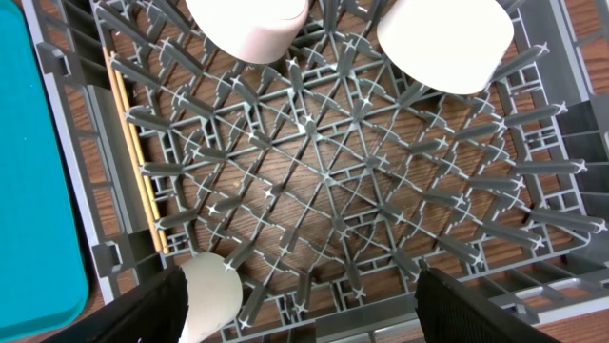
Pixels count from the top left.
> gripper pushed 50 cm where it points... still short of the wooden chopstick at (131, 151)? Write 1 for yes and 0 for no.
0
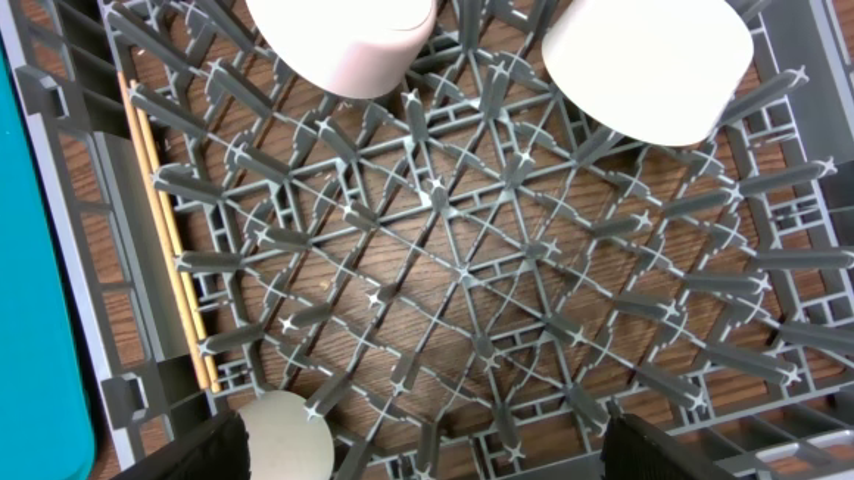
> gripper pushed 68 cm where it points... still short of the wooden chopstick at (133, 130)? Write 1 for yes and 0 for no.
0
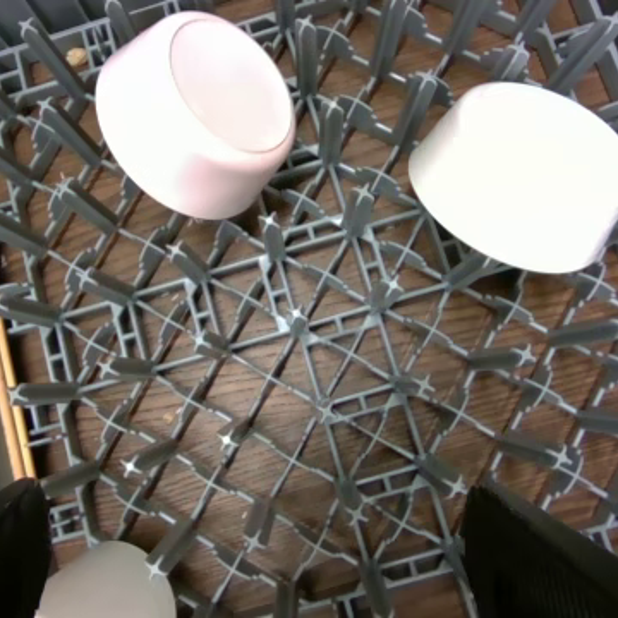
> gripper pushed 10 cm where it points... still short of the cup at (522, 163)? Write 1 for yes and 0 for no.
1
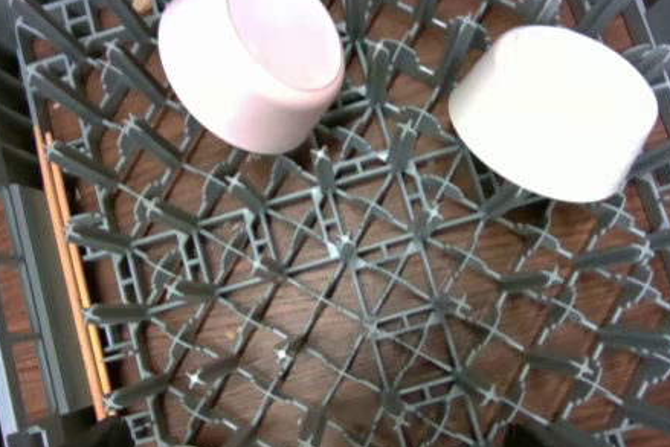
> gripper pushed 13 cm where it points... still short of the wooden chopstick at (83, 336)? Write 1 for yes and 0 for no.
1
